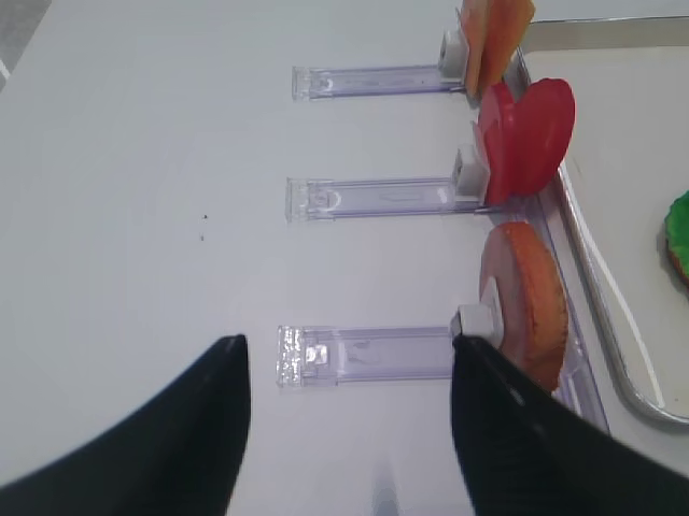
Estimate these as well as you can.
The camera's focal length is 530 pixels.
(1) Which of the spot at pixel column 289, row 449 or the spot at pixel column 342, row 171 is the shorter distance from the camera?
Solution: the spot at pixel column 289, row 449
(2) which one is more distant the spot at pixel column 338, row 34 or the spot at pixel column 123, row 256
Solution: the spot at pixel column 338, row 34
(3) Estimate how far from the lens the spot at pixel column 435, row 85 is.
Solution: ~48.9 cm
